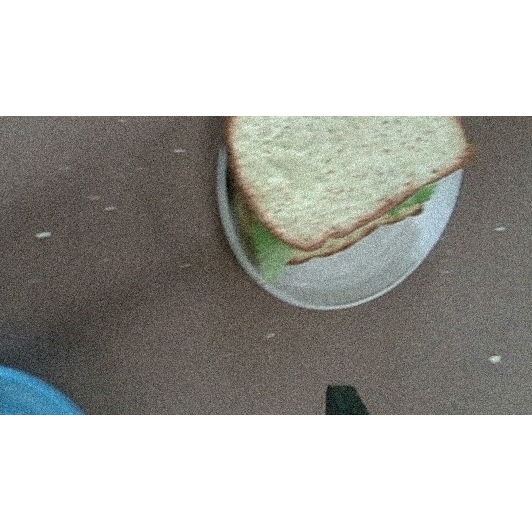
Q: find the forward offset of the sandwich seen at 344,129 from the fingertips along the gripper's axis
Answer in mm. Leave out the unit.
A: 176
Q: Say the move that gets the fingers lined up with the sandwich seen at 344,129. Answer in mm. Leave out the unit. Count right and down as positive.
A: [97, -81]
